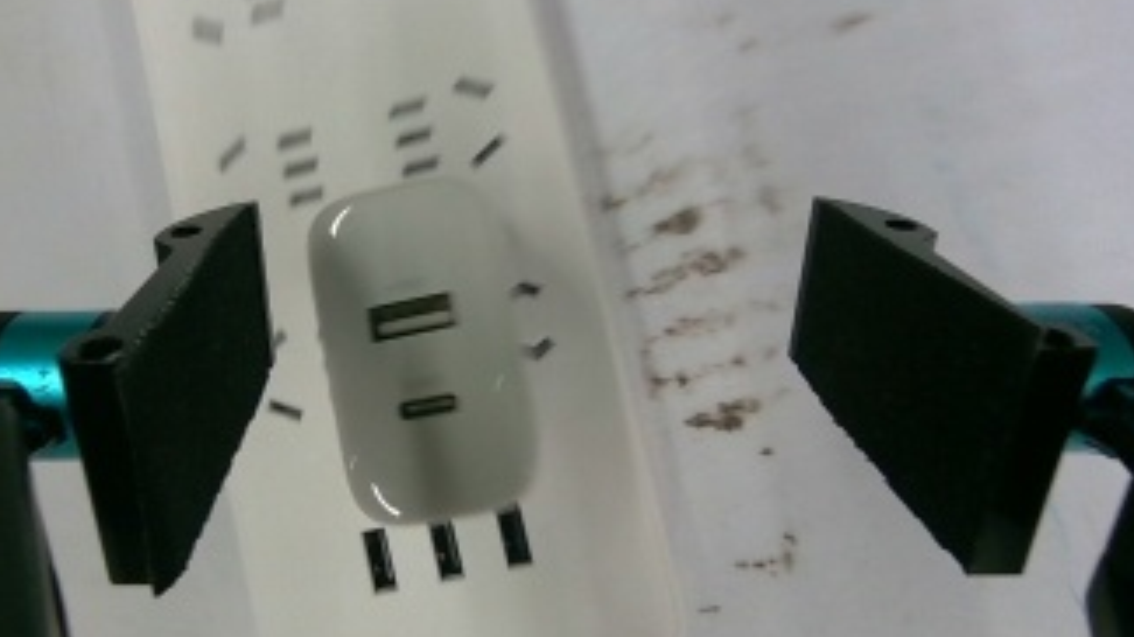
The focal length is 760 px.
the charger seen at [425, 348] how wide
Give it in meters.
0.040 meters

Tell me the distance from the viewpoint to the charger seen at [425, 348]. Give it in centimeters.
15.4 centimeters

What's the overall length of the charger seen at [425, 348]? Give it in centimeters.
6.9 centimeters

